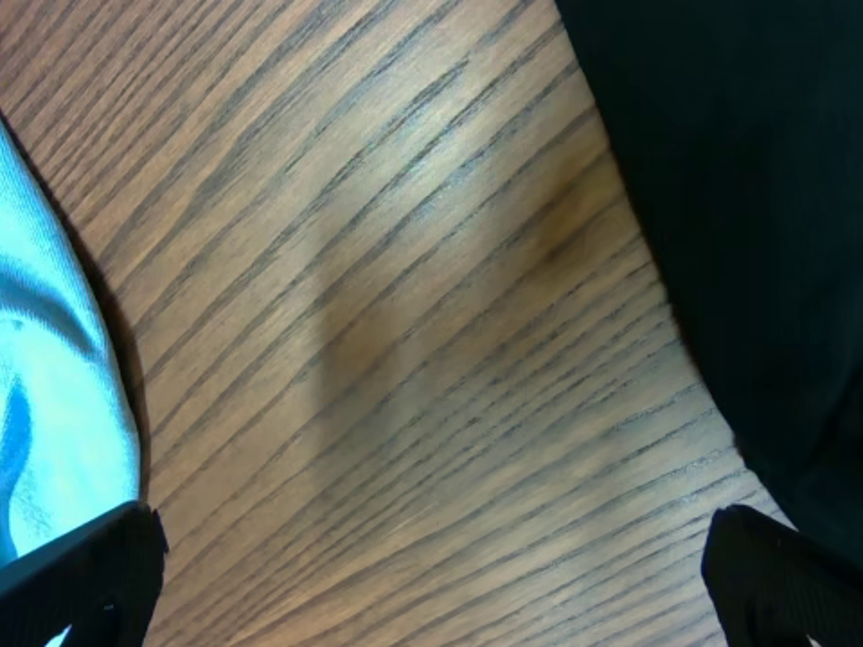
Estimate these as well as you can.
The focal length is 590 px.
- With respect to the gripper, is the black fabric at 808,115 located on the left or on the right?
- For the black fabric at 808,115, it's right.
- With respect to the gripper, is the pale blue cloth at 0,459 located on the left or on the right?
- For the pale blue cloth at 0,459, it's left.
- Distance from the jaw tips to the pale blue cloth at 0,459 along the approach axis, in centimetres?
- Approx. 7.7 centimetres.
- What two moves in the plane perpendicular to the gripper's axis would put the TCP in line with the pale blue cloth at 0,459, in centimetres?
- Go 13.8 centimetres left and 4.6 centimetres down.
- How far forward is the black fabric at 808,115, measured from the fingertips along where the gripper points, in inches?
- About 2.5 inches.
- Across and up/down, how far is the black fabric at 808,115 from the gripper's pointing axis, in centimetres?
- The gripper should go 8.2 centimetres right and 5.9 centimetres up.
